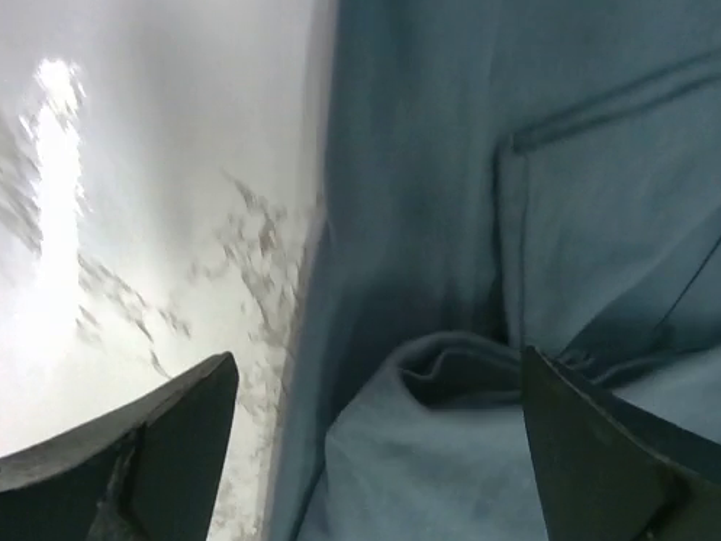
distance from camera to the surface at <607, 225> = 0.201 meters
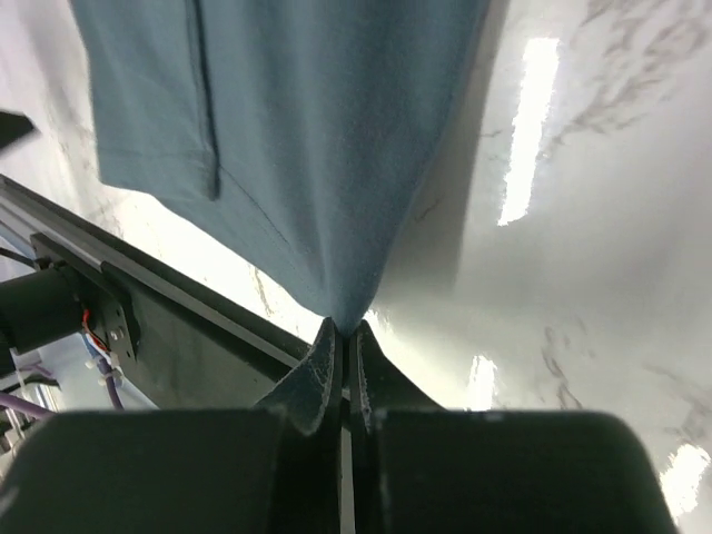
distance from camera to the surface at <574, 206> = 0.110 meters
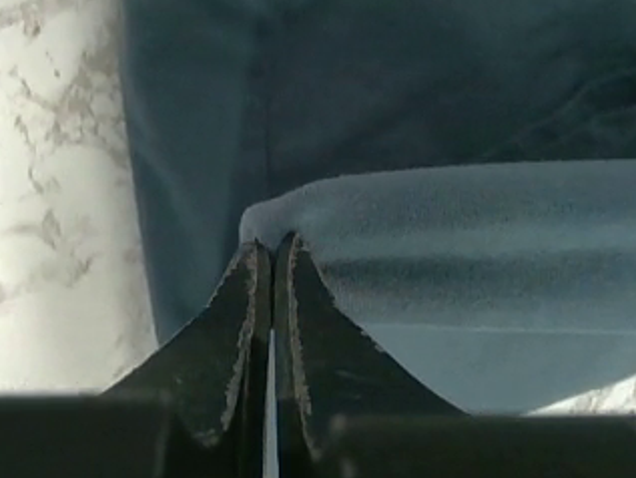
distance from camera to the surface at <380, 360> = 0.090 meters
